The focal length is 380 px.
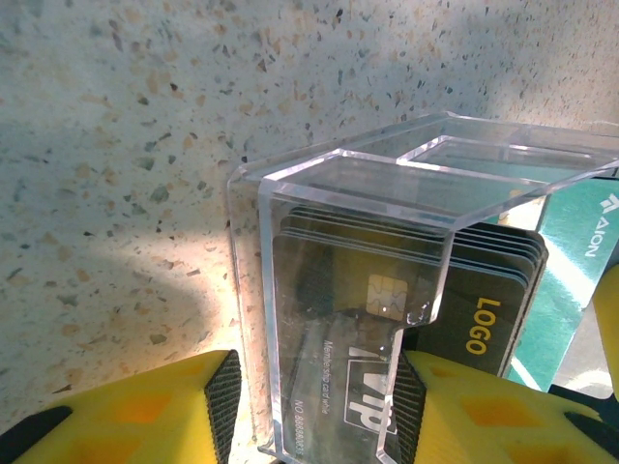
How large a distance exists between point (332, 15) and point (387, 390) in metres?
0.090

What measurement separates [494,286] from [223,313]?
0.215ft

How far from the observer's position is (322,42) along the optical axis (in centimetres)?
9.0

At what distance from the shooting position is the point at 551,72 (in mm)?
205

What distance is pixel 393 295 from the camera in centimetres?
7.7

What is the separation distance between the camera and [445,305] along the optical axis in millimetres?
78

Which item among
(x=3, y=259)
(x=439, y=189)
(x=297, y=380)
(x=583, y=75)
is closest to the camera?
(x=3, y=259)

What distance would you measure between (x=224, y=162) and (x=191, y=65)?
21 mm

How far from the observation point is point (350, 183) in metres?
0.086

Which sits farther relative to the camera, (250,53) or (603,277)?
(603,277)

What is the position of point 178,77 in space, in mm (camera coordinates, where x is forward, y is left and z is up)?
(70, 24, 29)

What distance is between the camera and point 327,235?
0.079 m

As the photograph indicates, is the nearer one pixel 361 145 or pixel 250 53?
pixel 250 53

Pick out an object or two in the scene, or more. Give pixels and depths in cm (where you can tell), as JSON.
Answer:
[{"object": "clear acrylic box", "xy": [338, 184]}, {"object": "credit cards", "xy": [484, 319], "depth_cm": 7.4}, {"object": "teal plastic card", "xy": [592, 237], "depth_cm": 9.8}]

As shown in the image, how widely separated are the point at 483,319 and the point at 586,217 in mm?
48

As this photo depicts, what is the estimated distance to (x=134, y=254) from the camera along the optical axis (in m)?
0.076

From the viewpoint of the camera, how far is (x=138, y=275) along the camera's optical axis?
0.258ft

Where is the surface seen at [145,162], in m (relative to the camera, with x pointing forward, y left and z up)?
(0.071, 0.031, 0.013)
